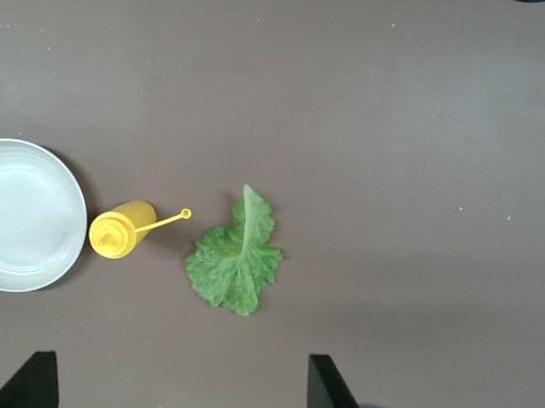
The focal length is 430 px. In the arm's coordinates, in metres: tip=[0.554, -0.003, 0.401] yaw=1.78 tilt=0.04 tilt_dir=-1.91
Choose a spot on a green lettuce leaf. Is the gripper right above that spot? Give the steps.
Green lettuce leaf: at (232, 264)
Spot straight below the gripper: (213, 224)
Gap right in the picture ≈ 0.024 m
Gap up in the picture ≈ -0.049 m
Picture right, in the arm's axes = (cos(yaw), sin(yaw)) = (cos(1.78), sin(1.78)) = (-0.208, 0.978)
Picture up, in the arm's axes = (-sin(yaw), cos(yaw)) = (-0.978, -0.208)
Move = gap right × picture right + gap up × picture up = 0.024 × (-0.208, 0.978) + (-0.049) × (-0.978, -0.208) = (0.043, 0.034) m
New position = tip + move = (0.554, -0.003) + (0.043, 0.034) = (0.597, 0.031) m
Length of the move = √(0.043² + 0.034²) = 0.055 m
Lined up (within 0.02 m)? 0.055 ≥ 0.02, so no
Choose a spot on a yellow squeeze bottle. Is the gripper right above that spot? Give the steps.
Yellow squeeze bottle: at (117, 229)
Spot straight below the gripper: (213, 224)
Gap right in the picture ≈ -0.088 m
Gap up in the picture ≈ 0.017 m
Picture right, in the arm's axes = (cos(yaw), sin(yaw)) = (cos(1.78), sin(1.78)) = (-0.208, 0.978)
Picture up, in the arm's axes = (-sin(yaw), cos(yaw)) = (-0.978, -0.208)
Move = gap right × picture right + gap up × picture up = -0.088 × (-0.208, 0.978) + 0.017 × (-0.978, -0.208) = (0.002, -0.090) m
New position = tip + move = (0.554, -0.003) + (0.002, -0.090) = (0.556, -0.093) m
Length of the move = √(0.002² + (-0.090)²) = 0.090 m
Lined up (within 0.02 m)? 0.090 ≥ 0.02, so no
